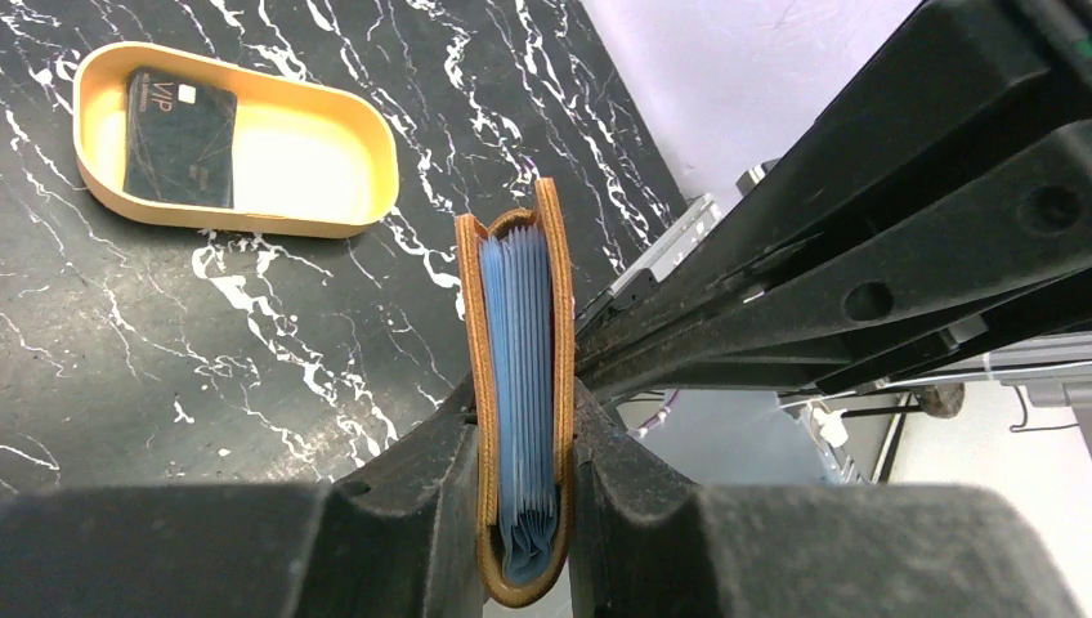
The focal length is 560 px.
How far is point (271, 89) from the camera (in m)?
0.382
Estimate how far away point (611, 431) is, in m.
0.098
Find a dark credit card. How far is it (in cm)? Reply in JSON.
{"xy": [179, 115], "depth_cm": 34.5}
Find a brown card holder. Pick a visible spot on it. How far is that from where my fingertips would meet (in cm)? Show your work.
Where the fingertips would meet: pixel (527, 380), depth ≈ 14.9 cm
Brown card holder: pixel (513, 595), depth ≈ 9.5 cm
Forward = object depth − fingertip depth = 9.5 − 14.9 = -5.4 cm
Right of the fingertips ≈ -0.2 cm
Down from the fingertips ≈ 3.1 cm
Total distance = √(forward² + right² + down²) = √((-5.4)² + (-0.2)² + 3.1²) = 6.2 cm
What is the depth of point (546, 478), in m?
0.098
